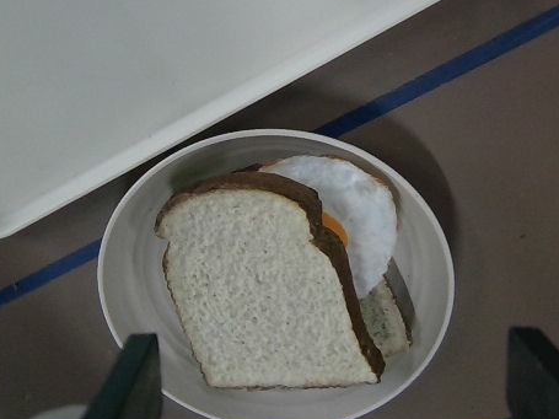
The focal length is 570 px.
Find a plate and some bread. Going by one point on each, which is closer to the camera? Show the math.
Plate: pixel (133, 290), depth: about 33.9 cm
Bread: pixel (253, 266), depth: about 29.7 cm
Compare the depths: 29.7 < 33.9
Closer: bread
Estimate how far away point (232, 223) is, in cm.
28.9
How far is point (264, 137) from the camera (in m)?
0.291
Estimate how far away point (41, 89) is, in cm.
31.0
